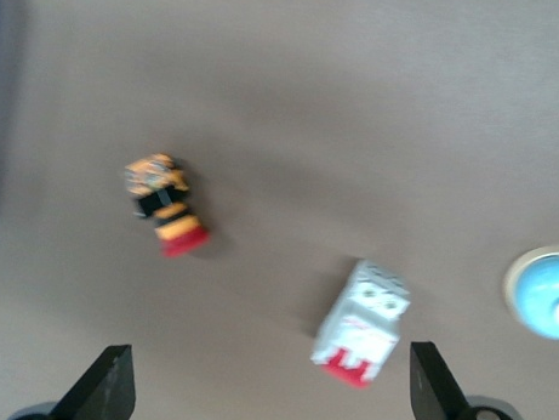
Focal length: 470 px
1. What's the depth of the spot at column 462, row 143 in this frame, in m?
Roughly 0.328 metres.
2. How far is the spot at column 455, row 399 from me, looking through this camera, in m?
Roughly 0.116 metres.
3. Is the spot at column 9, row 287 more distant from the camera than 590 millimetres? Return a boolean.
False
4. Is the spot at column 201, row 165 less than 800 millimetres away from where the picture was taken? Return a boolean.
True
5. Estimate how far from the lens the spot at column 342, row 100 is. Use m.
Roughly 0.336 metres.
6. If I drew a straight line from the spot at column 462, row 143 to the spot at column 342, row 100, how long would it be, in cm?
Roughly 9.2 centimetres.
